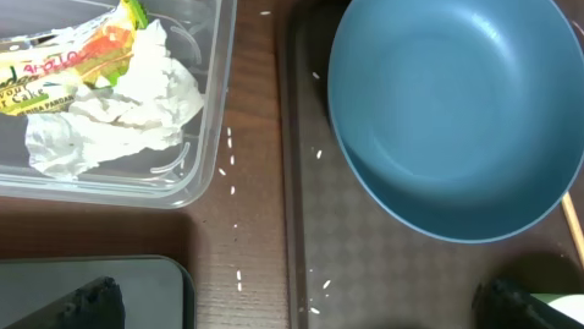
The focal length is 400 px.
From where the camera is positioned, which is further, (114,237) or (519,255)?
(519,255)

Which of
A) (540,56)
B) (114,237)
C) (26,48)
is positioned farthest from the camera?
(540,56)

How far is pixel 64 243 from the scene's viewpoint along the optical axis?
10.17 inches

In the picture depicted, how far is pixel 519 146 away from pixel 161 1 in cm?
29.1

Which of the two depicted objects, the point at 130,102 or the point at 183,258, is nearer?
the point at 130,102

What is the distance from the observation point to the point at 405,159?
0.996ft

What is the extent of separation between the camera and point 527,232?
1.059ft

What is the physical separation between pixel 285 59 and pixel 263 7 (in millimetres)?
42

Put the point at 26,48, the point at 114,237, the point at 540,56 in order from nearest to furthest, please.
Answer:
the point at 26,48 → the point at 114,237 → the point at 540,56

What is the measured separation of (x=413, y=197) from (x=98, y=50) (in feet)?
0.779

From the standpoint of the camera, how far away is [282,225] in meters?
0.287

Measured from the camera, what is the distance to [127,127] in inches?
9.20

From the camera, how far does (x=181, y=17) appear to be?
0.907ft

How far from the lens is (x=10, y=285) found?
0.248 m

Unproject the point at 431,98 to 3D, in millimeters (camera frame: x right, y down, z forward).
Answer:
(111, -52, 312)

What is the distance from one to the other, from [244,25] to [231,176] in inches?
4.39

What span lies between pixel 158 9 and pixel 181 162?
0.106m

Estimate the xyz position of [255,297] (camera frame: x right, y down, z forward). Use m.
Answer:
(-0.025, 0.094, 0.280)

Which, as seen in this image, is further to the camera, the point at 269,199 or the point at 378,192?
the point at 269,199

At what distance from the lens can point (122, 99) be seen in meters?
0.240

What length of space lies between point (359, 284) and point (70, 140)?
0.212 metres

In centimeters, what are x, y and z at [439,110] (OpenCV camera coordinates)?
(11.7, -4.3, 31.2)

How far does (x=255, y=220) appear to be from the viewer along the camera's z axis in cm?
28.3
